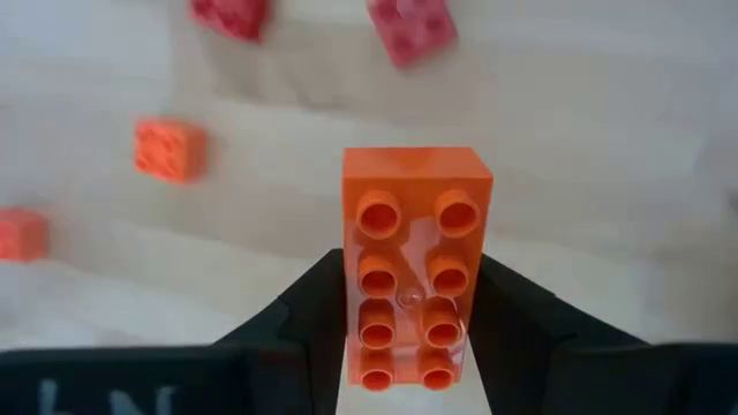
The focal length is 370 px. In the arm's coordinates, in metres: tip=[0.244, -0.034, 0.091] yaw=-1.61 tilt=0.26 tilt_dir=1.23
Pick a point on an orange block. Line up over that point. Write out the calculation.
Orange block: pixel (416, 189)
Going straight down, the gripper lands at: (402, 268)
Error right in the picture ≈ 0.006 m
Error up in the picture ≈ 0.030 m
Picture right, in the arm's axes = (cos(yaw), sin(yaw)) = (cos(-1.61), sin(-1.61)) = (-0.039, -0.999)
Picture up, in the arm's axes = (-sin(yaw), cos(yaw)) = (0.999, -0.039)
Move = error right × picture right + error up × picture up = 0.006 × (-0.039, -0.999) + 0.030 × (0.999, -0.039) = (0.030, -0.007) m
Goal = tip + move = (0.244, -0.034) + (0.030, -0.007) = (0.274, -0.041) m
Length of the move = √(0.030² + (-0.007)²) = 0.031 m
Already lined up (within 0.02 m)? 0.031 ≥ 0.02, so no
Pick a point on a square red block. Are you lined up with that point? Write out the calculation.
Square red block: pixel (24, 226)
Going straight down, the gripper lands at: (402, 268)
Error right in the picture ≈ -0.281 m
Error up in the picture ≈ -0.040 m (as if seen from straight overhead; perspective puts the point's pixel above the landing spot)
Picture right, in the arm's axes = (cos(yaw), sin(yaw)) = (cos(-1.61), sin(-1.61)) = (-0.039, -0.999)
Picture up, in the arm's axes = (-sin(yaw), cos(yaw)) = (0.999, -0.039)
Move = error right × picture right + error up × picture up = -0.281 × (-0.039, -0.999) + (-0.040) × (0.999, -0.039) = (-0.029, 0.282) m
Goal = tip + move = (0.244, -0.034) + (-0.029, 0.282) = (0.215, 0.248) m
Length of the move = √((-0.029)² + 0.282²) = 0.283 m
Lined up (within 0.02 m)? 0.283 ≥ 0.02, so no
